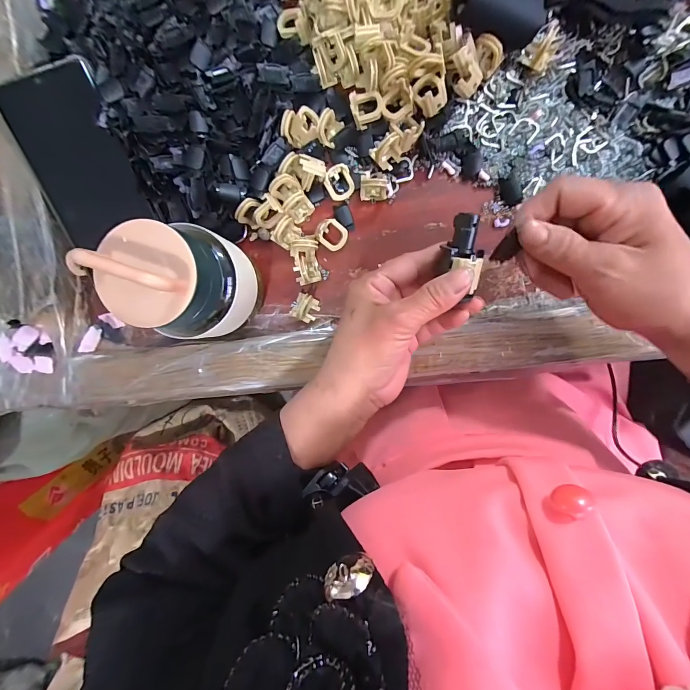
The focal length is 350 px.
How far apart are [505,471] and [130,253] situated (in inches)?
8.79

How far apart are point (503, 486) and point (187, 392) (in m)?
0.245

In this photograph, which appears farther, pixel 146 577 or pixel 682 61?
pixel 682 61

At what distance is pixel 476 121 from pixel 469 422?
242mm

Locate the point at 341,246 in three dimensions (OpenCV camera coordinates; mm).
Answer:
(-3, -83, 290)

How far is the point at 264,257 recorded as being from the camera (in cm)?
29.6

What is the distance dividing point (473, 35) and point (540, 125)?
0.080 metres

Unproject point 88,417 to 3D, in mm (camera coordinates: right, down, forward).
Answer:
(-355, 100, 478)

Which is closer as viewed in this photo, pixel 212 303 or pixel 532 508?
pixel 532 508

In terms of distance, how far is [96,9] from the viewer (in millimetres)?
273

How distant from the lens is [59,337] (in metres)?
0.294

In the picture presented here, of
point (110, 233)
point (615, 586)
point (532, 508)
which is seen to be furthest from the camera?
point (110, 233)

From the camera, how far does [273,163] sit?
0.267 meters

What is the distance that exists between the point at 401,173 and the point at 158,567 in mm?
325

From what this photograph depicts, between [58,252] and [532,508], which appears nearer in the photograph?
[532,508]

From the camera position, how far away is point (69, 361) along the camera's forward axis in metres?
0.297

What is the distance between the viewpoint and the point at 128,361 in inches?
11.83

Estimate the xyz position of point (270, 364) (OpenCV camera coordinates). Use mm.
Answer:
(-62, 16, 287)

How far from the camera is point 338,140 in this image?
0.280 metres

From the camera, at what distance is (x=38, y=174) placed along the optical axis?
269mm

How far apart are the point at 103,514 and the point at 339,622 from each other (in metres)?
0.726

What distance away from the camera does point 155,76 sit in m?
0.254

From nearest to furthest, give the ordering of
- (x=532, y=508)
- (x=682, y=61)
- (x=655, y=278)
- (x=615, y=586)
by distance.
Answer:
1. (x=615, y=586)
2. (x=532, y=508)
3. (x=655, y=278)
4. (x=682, y=61)
